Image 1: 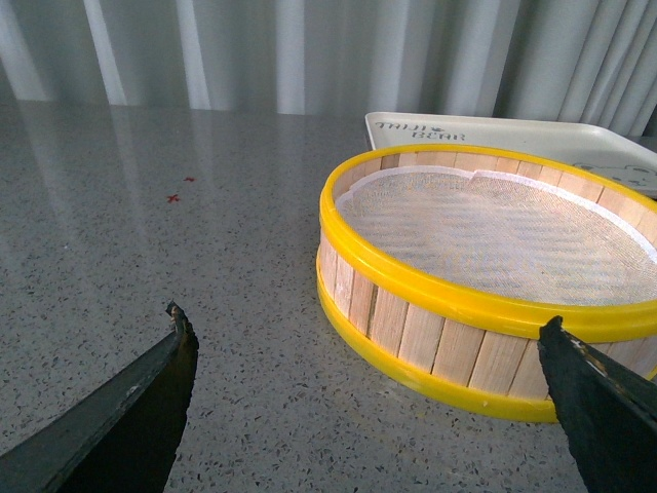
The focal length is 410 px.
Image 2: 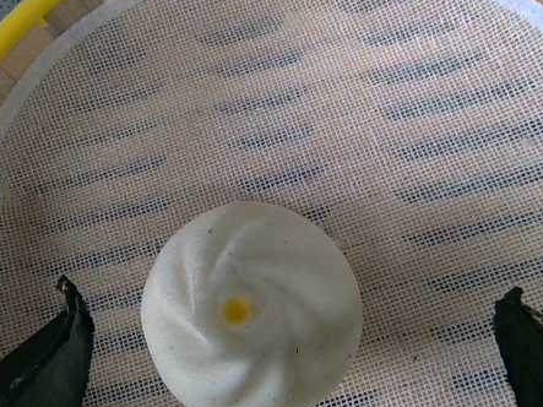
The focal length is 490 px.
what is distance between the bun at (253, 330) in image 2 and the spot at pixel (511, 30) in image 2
12.3 cm.
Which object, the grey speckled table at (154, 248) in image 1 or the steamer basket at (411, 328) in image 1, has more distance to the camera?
The grey speckled table.
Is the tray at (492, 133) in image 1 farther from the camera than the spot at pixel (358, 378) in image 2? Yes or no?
Yes.
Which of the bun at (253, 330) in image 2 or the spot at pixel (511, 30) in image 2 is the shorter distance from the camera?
The bun at (253, 330) in image 2.
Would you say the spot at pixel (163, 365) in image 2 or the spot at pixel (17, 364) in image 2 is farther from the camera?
The spot at pixel (163, 365) in image 2.
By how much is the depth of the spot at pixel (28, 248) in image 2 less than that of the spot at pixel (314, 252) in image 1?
17.1 cm.
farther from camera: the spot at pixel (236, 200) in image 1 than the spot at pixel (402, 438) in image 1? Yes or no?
Yes.
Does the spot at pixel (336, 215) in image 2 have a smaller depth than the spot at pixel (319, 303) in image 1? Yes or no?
Yes.
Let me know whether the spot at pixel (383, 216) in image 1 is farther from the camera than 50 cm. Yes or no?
No.
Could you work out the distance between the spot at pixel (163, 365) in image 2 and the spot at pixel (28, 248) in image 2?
6.7 cm.
